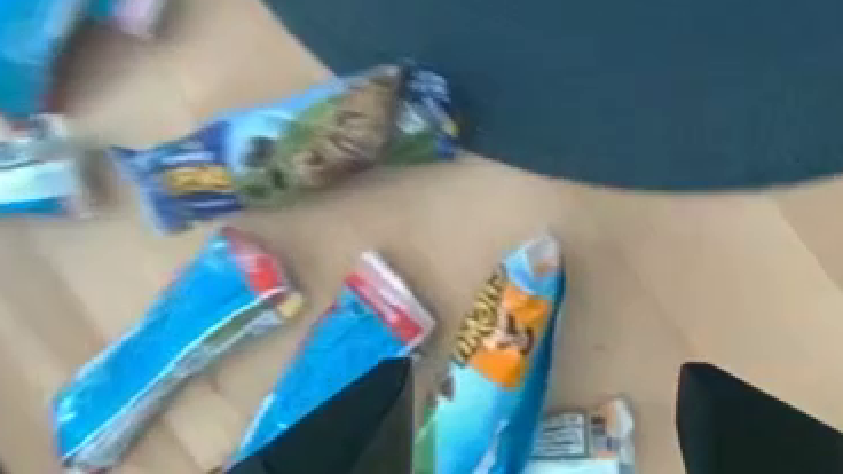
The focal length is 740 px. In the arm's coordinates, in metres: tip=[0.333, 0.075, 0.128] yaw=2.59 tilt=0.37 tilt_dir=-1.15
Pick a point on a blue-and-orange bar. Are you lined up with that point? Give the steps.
Blue-and-orange bar: at (489, 413)
Where the gripper would land: (653, 257)
Offset right in the image ≈ -0.043 m
Offset up in the image ≈ -0.044 m
Image right, in the arm's axes = (cos(yaw), sin(yaw)) = (cos(2.59), sin(2.59)) = (-0.852, 0.524)
Image up, in the arm's axes = (-sin(yaw), cos(yaw)) = (-0.524, -0.852)
Move = offset right × image right + offset up × image up = -0.043 × (-0.852, 0.524) + (-0.044) × (-0.524, -0.852) = (0.060, 0.015) m
Goal = tip + move = (0.333, 0.075) + (0.060, 0.015) = (0.393, 0.090) m
Distance to move = √(0.060² + 0.015²) = 0.062 m
Lined up (within 0.02 m)? 0.062 ≥ 0.02, so no
